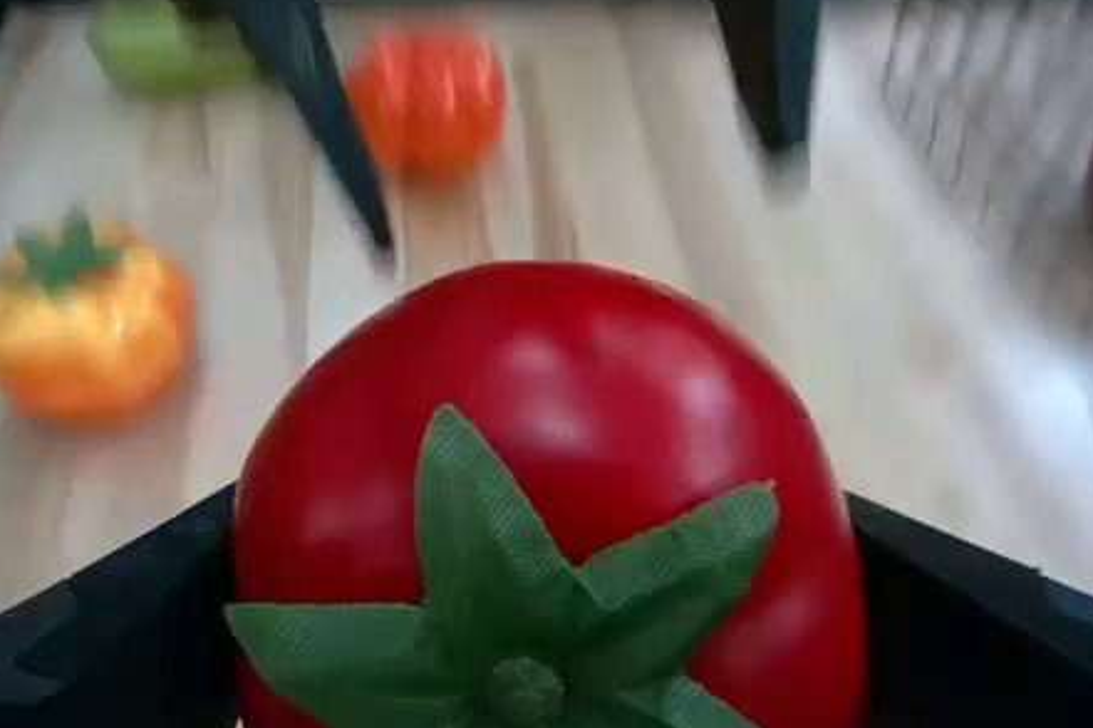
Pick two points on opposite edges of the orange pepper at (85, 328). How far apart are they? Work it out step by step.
Actual span ≈ 7.9 cm
Edges: (54, 422), (119, 227)
Span in the image = √((119 − 54)² + (422 − 227)²) = 206 px
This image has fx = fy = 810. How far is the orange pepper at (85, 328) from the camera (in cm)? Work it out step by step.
Distance from the camera = focal length × actual span ÷ span in the image = 810 × 7.9 ÷ 206 = 31.1 cm
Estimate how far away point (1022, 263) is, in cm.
40.8
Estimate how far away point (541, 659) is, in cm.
6.9
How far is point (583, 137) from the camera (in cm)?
44.8
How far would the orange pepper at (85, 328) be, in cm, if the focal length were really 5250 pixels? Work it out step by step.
Distance from the camera = focal length × actual span ÷ span in the image = 5250 × 7.9 ÷ 206 = 201.3 cm
